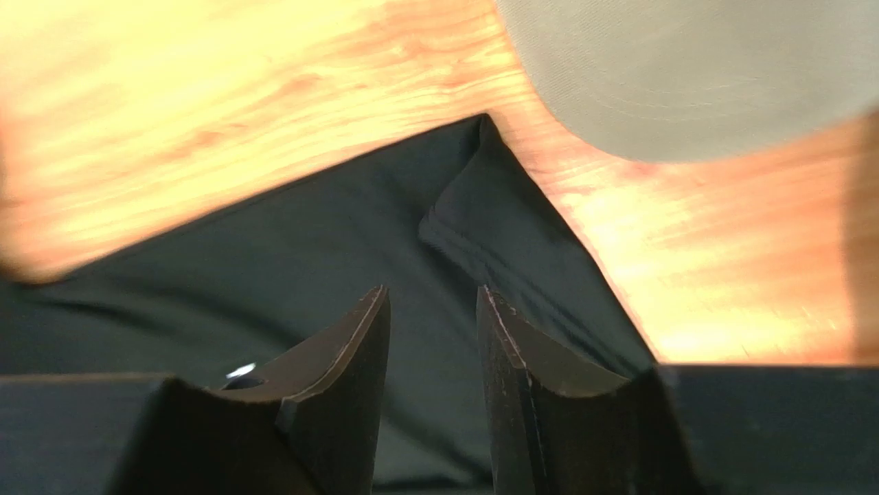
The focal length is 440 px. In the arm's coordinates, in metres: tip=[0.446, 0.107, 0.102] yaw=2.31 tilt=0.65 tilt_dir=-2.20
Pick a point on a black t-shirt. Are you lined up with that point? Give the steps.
Black t-shirt: at (426, 218)
Going straight down, the gripper lands at: (458, 240)
Gap right in the image ≈ -0.017 m
Gap up in the image ≈ 0.011 m
Image right, in the arm's axes = (cos(yaw), sin(yaw)) = (cos(2.31), sin(2.31)) = (-0.674, 0.739)
Image up, in the arm's axes = (-sin(yaw), cos(yaw)) = (-0.739, -0.674)
Move = gap right · image right + gap up · image up = -0.017 · (-0.674, 0.739) + 0.011 · (-0.739, -0.674) = (0.003, -0.020) m
New position = tip + move = (0.446, 0.107) + (0.003, -0.020) = (0.449, 0.087) m
Distance to move = √(0.003² + (-0.020)²) = 0.02022 m
Lined up (within 0.02 m)? 0.02022 ≥ 0.02, so no
